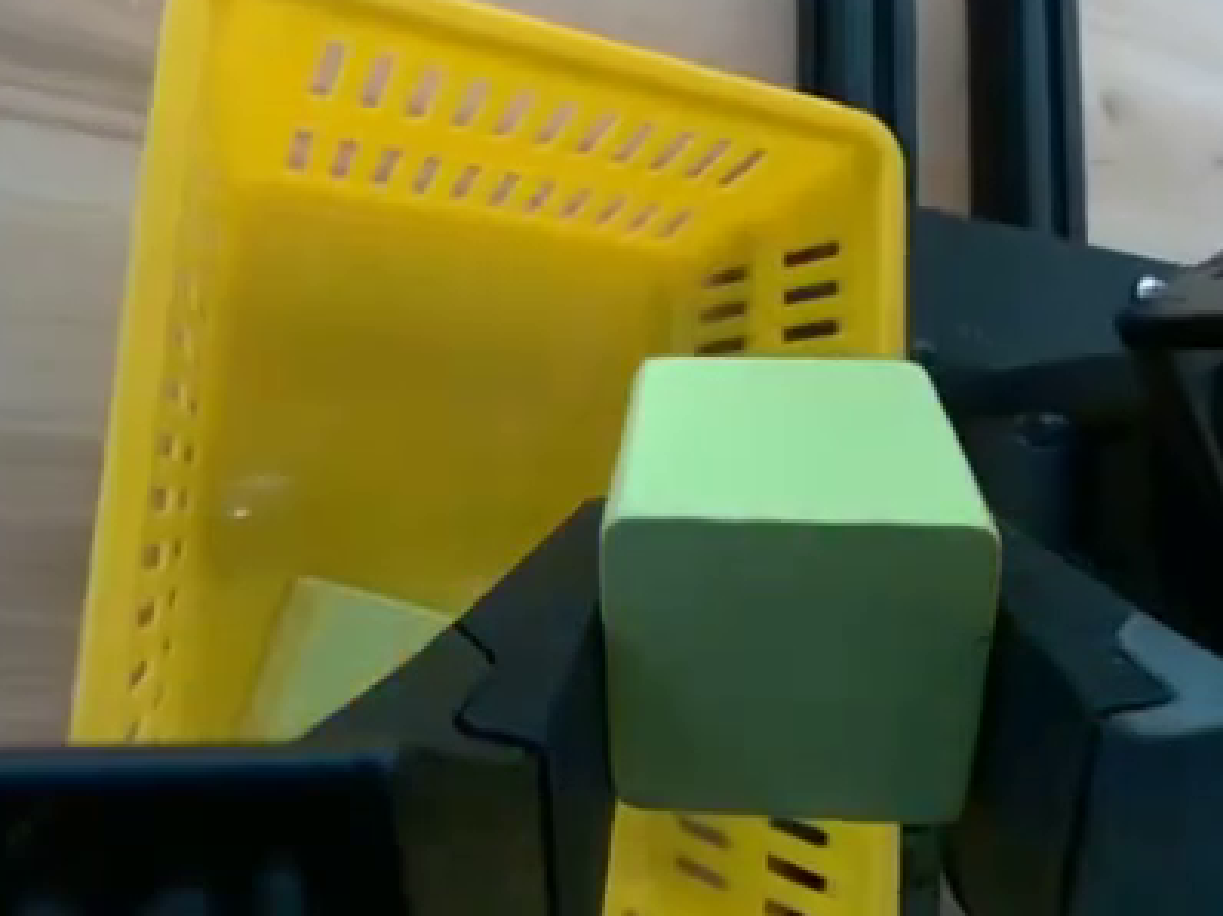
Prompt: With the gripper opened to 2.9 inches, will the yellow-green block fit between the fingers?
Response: Yes.

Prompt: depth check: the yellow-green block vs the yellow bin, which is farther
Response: yellow bin

